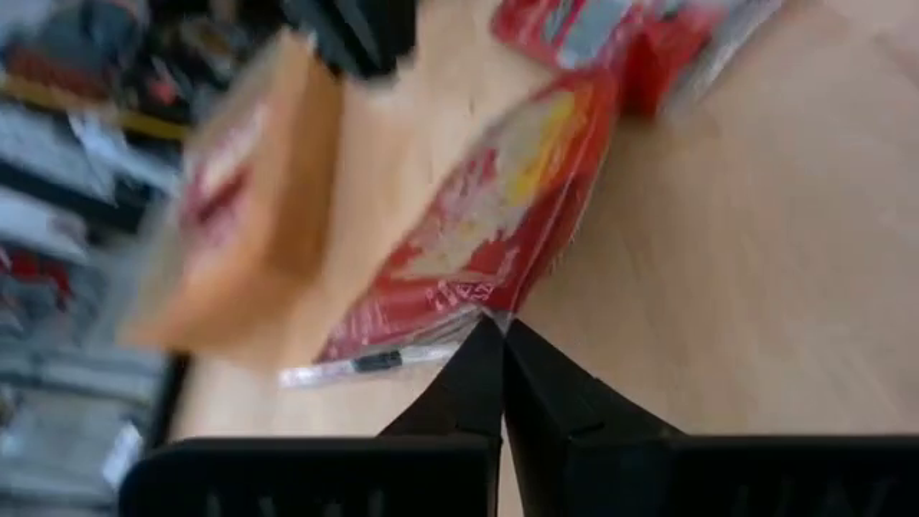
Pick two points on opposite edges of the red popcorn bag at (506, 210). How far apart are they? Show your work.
Actual size ≈ 11.1 cm
Edges: (407, 344), (609, 73)
Size in pixels = √((609 - 407)² + (344 - 73)²) = 338 px
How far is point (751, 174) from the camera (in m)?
0.154
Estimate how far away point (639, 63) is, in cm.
19.0
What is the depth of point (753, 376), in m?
0.130
